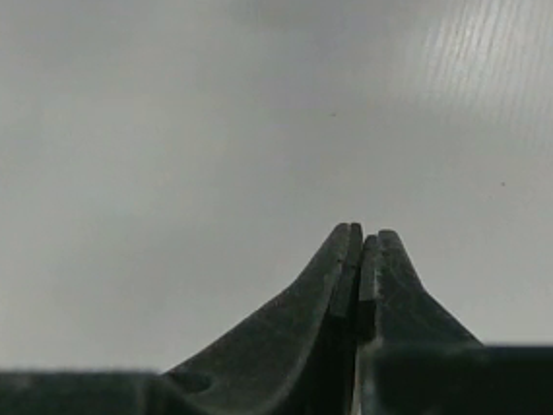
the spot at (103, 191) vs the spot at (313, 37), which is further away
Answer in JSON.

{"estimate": "spot at (103, 191)"}

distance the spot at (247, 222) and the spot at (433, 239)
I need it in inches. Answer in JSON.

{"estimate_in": 3.5}

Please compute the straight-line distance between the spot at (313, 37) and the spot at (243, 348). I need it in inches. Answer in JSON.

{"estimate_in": 9.8}

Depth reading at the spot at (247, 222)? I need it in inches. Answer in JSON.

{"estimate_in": 13.2}

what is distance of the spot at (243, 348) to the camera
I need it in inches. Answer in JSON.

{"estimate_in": 3.5}

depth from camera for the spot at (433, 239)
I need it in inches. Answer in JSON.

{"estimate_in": 10.9}

